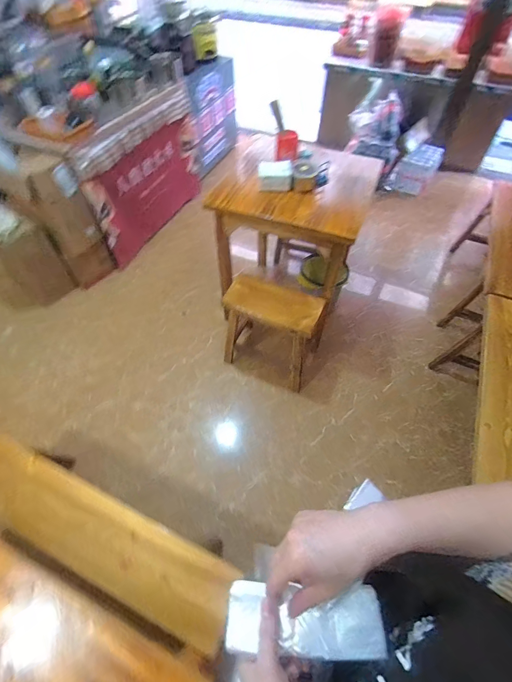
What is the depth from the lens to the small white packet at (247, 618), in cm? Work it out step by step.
Edges: (249, 580), (239, 654)
Physical span across the view: about 7.6 cm
Span in the image = sqrt((249 - 239)^2 + (654 - 580)^2) = 75 px
Focal length: about 320 px
Depth = focal length * physical span / span in the image = 320 * 7.6 / 75 = 32.4 cm
